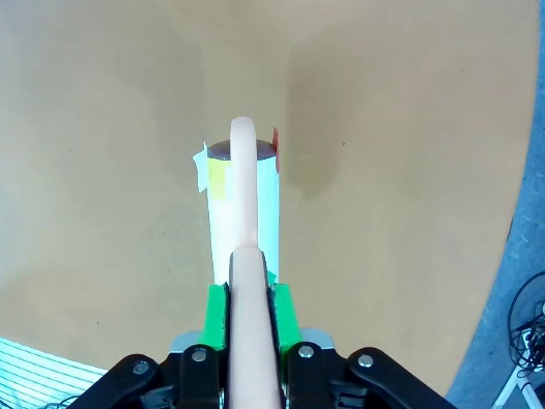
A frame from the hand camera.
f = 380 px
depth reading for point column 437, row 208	351 mm
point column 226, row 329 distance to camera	130 mm
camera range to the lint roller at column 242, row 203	176 mm
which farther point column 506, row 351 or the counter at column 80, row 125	point column 506, row 351
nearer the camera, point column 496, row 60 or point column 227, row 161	point column 227, row 161
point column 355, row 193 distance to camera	354 mm
